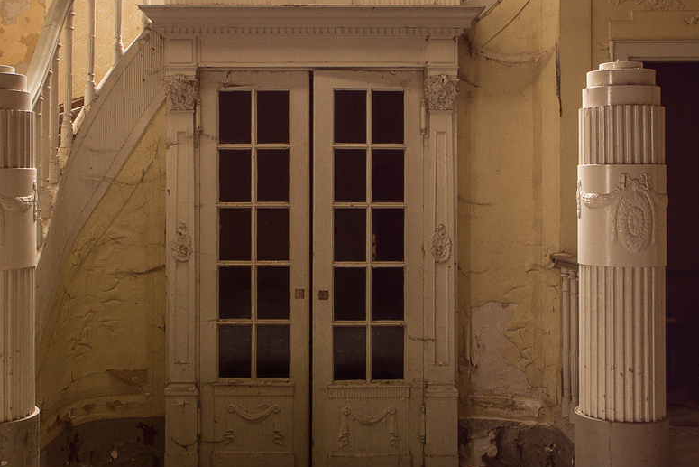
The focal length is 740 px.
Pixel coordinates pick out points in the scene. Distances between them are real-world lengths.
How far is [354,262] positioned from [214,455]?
1.39 metres

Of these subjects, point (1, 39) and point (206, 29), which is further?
point (1, 39)

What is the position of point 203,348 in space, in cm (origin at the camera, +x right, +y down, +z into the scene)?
(-86, 67, 439)

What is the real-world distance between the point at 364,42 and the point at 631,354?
2254 millimetres

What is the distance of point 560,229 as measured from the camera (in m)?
4.23

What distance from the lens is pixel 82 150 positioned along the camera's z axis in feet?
14.1

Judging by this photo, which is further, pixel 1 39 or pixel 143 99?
pixel 1 39

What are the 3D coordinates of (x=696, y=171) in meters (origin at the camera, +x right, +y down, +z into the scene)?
(2.72, -0.50, 5.93)

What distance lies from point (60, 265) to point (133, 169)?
0.70 meters

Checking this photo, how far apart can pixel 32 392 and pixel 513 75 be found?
3081 mm

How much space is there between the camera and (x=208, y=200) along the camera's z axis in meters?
4.36

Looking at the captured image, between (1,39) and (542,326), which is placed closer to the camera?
(542,326)

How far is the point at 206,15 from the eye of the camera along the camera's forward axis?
414 centimetres

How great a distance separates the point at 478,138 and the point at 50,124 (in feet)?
8.01

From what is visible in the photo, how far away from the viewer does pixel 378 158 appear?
14.5 ft

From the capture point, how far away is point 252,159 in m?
4.36

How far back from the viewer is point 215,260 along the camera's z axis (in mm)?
4380

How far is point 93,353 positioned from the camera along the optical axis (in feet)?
14.6

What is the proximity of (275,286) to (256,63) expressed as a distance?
51.8 inches

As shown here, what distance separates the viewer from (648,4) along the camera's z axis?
4.24m

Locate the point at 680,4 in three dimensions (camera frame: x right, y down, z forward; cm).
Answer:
(189, -132, 426)
